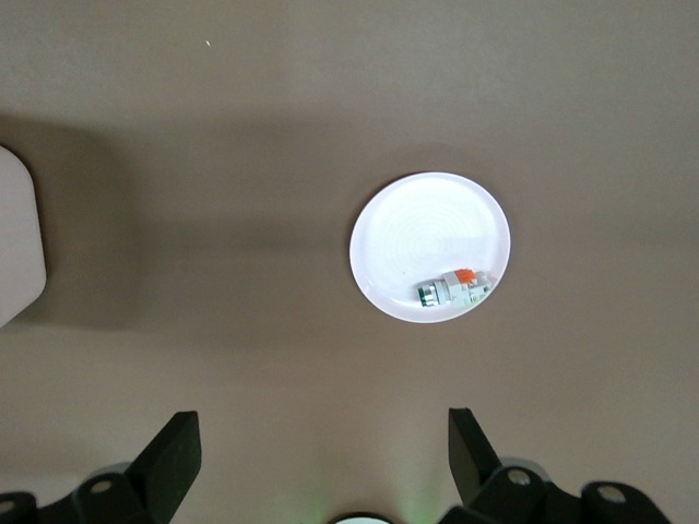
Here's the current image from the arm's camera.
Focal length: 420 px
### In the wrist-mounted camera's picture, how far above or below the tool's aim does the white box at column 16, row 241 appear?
Up: 5.0 cm.

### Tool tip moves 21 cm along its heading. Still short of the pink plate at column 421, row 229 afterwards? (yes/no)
Yes.

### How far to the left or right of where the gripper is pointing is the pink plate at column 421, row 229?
Right: 9.5 cm.

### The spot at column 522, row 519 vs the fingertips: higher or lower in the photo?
Lower.

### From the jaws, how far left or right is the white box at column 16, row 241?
Left: 34.0 cm.

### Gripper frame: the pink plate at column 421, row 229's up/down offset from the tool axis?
Up: 6.0 cm.

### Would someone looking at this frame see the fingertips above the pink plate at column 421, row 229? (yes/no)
No.

